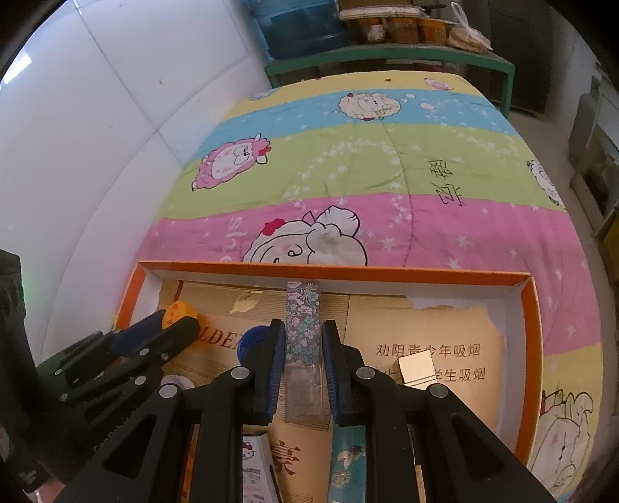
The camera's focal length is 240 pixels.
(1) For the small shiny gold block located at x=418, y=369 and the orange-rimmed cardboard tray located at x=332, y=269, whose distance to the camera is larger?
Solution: the orange-rimmed cardboard tray
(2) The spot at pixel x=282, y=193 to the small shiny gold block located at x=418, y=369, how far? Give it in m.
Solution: 0.183 meters
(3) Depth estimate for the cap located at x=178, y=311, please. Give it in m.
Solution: 0.155 meters
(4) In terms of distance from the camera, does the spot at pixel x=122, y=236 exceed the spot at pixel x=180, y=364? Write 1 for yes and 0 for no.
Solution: 1
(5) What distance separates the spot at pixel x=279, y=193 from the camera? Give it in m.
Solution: 0.217 meters
